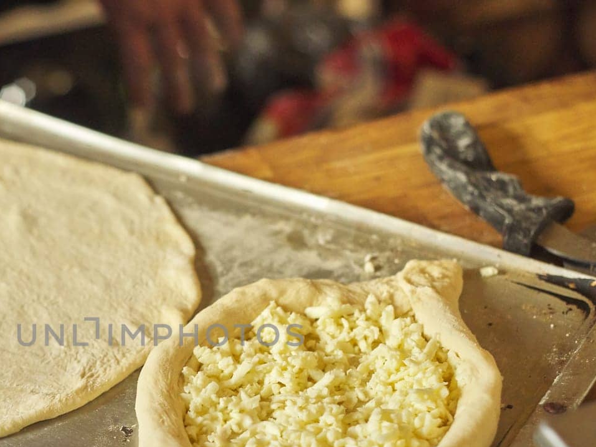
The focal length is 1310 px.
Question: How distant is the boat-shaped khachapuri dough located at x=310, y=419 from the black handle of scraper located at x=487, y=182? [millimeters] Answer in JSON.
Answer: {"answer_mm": 231}

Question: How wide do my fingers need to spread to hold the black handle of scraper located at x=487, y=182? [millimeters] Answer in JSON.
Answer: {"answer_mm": 28}

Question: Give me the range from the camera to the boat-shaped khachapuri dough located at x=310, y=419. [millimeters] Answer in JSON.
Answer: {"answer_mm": 633}

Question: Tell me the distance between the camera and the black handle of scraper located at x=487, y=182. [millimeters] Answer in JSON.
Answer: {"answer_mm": 779}

